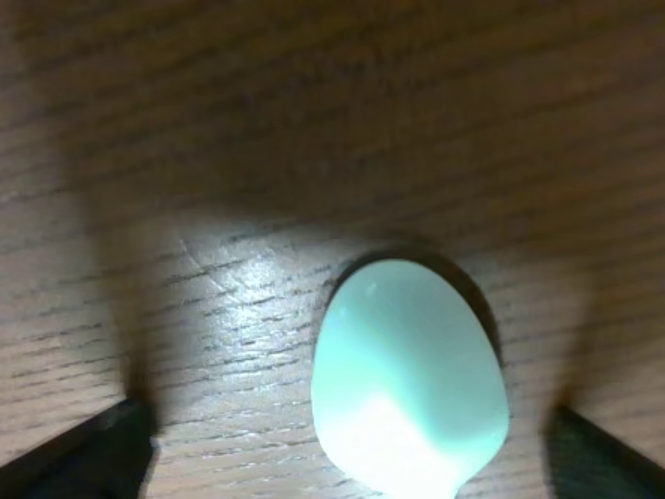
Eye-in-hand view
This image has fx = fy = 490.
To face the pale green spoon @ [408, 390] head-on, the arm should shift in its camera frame up.
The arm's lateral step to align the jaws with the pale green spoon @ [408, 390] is 1.1 cm to the right.
